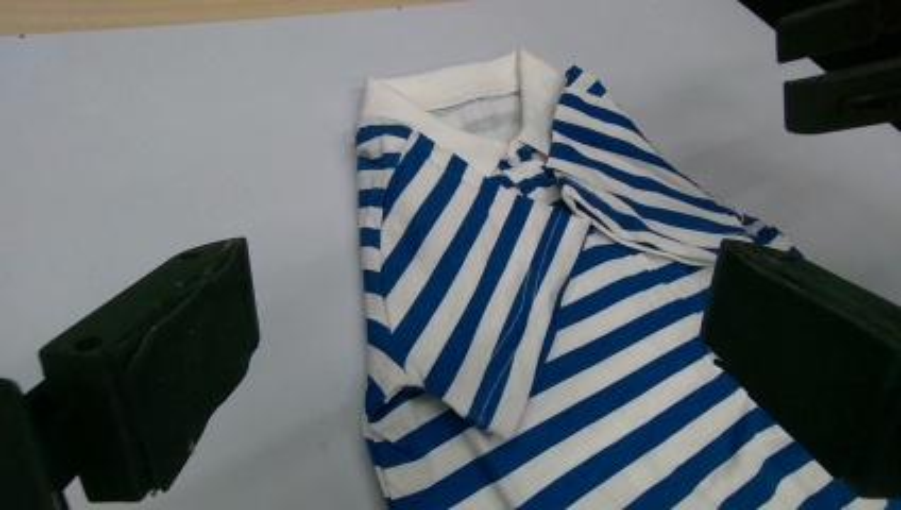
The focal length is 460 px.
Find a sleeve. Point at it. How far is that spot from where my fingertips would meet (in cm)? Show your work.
Where the fingertips would meet: pixel (491, 263), depth ~ 11.2 cm
Sleeve: pixel (477, 249), depth ~ 20.3 cm
Forward = object depth - fingertip depth = 20.3 - 11.2 = 9.1 cm
Right of the fingertips ~ 0.2 cm
Down from the fingertips ~ -0.4 cm
Distance = sqrt(forward**2 + right**2 + down**2) = sqrt(9.1**2 + 0.2**2 + (-0.4)**2) = 9.1 cm
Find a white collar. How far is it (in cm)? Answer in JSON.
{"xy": [398, 98], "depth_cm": 23.8}
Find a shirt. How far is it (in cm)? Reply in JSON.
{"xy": [555, 400], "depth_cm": 18.3}
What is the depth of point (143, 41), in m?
0.23
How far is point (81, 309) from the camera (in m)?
0.16
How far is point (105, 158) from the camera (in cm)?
18.9
